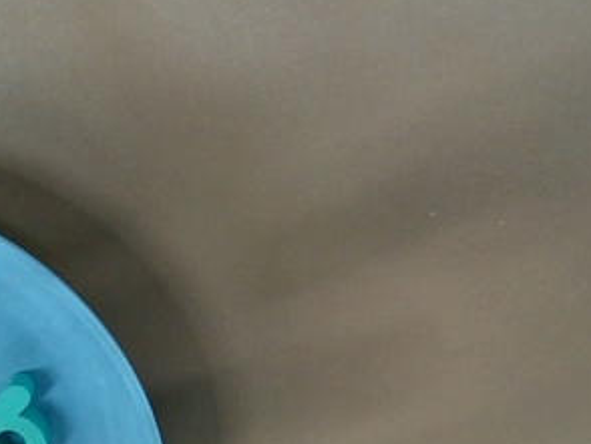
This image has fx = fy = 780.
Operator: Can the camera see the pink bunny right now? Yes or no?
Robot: no
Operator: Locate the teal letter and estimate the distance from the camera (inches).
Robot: (7, 432), 9.9 in
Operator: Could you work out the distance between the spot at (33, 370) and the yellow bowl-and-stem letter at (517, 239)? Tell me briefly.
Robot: I don't see the yellow bowl-and-stem letter anywhere in the frame.
